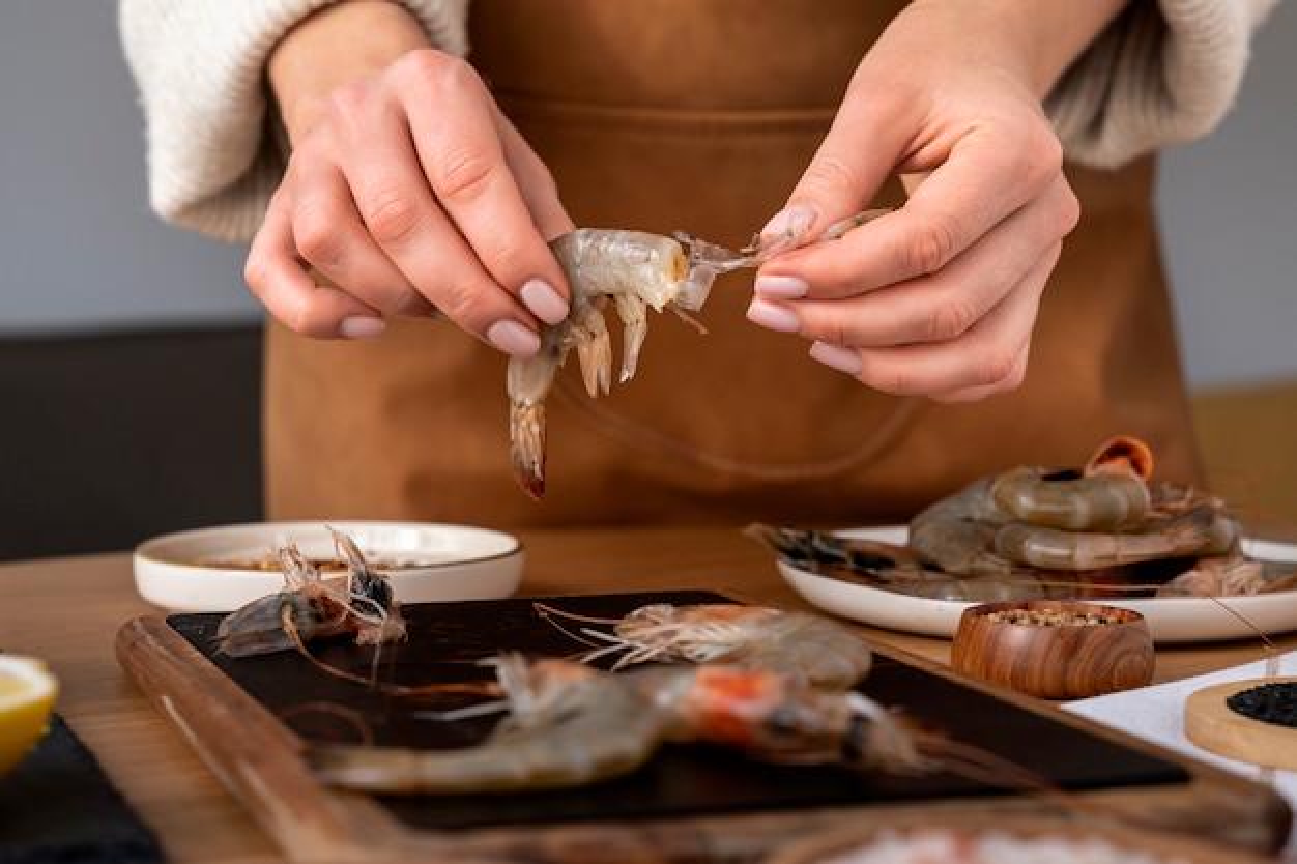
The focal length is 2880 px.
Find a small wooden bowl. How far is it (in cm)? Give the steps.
Position in the image: (1055, 647)
Edges: (954, 641), (1153, 653)
Apparent size = √((1153 − 954)² + (653 − 641)²) = 199 px
Actual size ≈ 6.6 cm
Distance = focal length × actual size / apparent size = 2880 × 6.6 / 199 = 95.5 cm
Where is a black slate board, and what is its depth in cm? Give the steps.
Position in the image: (674, 767)
Edges: (168, 618), (1188, 775)
Apparent size = √((1188 − 168)² + (775 − 618)²) = 1032 px
Actual size ≈ 29.8 cm
Distance = focal length × actual size / apparent size = 2880 × 29.8 / 1032 = 83.2 cm
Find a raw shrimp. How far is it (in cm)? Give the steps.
Position in the image: (630, 730)
Edges: (307, 755), (885, 711)
Apparent size = √((885 − 307)² + (755 − 711)²) = 580 px
Actual size ≈ 15.9 cm
Distance = focal length × actual size / apparent size = 2880 × 15.9 / 580 = 79.0 cm
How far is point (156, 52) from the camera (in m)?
1.384
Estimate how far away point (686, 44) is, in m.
1.383
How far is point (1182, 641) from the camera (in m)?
1.047
